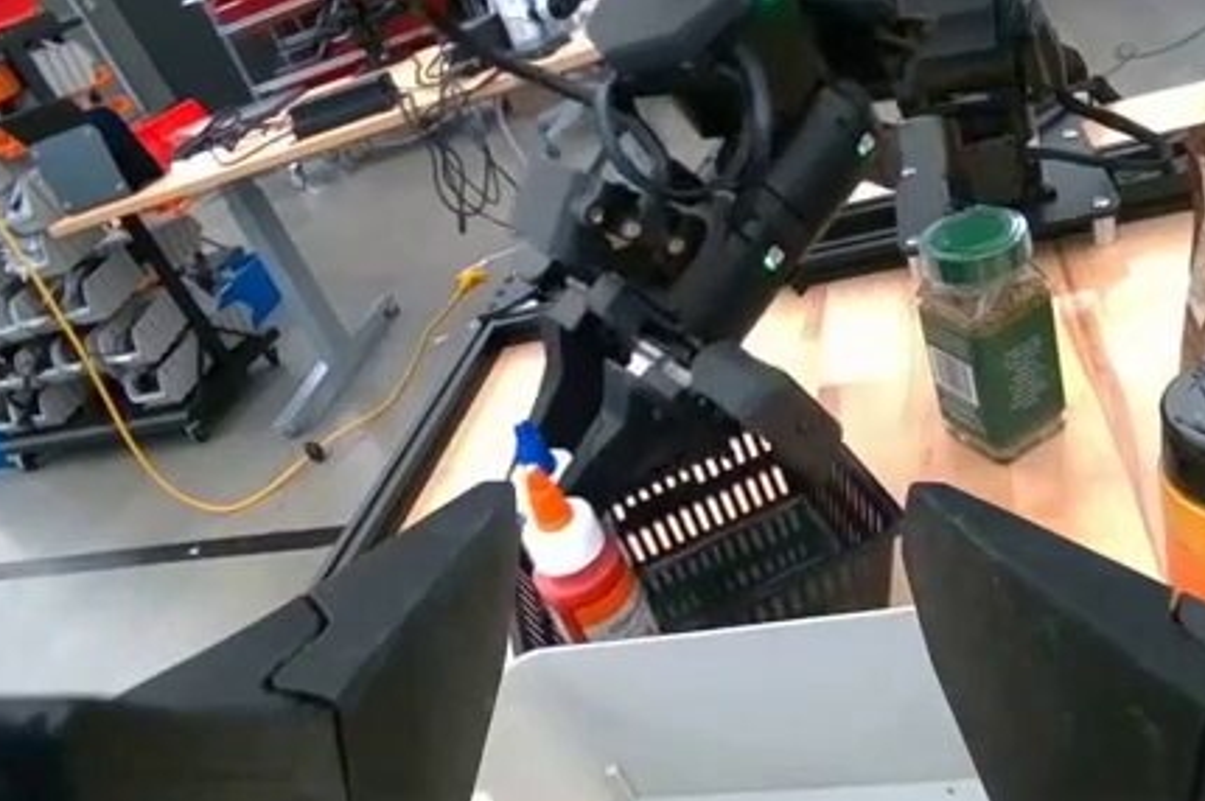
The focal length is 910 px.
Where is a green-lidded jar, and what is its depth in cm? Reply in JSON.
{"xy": [985, 292], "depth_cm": 37.2}
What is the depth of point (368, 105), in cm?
203.3
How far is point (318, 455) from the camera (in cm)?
246.1
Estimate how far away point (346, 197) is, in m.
4.510
